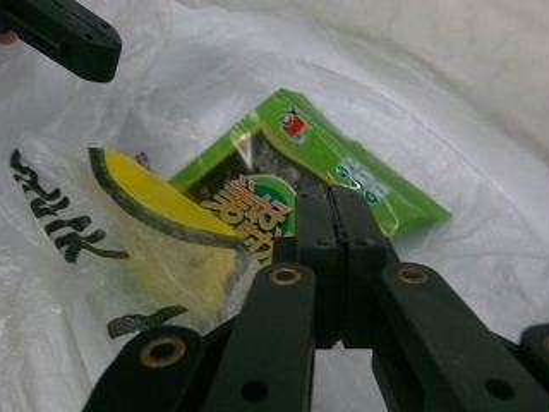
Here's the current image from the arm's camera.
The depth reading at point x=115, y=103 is 29.9 centimeters.
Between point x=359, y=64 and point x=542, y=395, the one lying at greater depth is point x=359, y=64.
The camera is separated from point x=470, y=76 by 21.4 centimeters.
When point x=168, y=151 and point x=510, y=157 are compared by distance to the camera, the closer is point x=510, y=157.
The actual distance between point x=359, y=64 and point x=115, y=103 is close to 18.8 centimeters.
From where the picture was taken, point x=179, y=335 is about 6.2 centimeters away.
